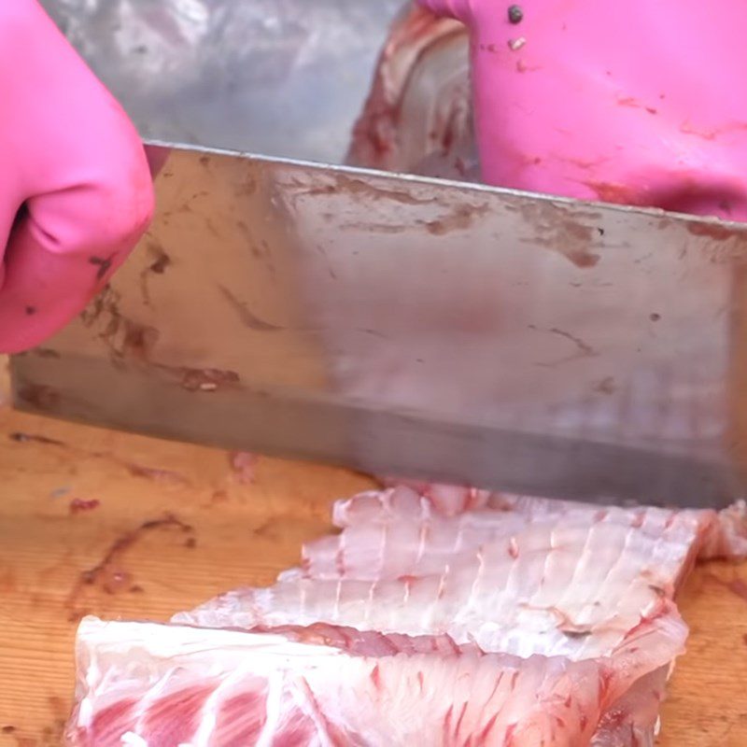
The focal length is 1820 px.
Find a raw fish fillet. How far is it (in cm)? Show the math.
Position in the image: (481, 577)
Edge pixels: (175, 618), (690, 562)
Apparent span = √((690 - 175)² + (618 - 562)²) = 518 px
Actual span ≈ 16.0 cm
Depth = focal length × actual span / apparent span = 1820 × 16.0 / 518 = 56.2 cm
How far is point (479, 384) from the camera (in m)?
0.587
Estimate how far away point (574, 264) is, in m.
0.551
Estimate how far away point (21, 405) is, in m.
0.632
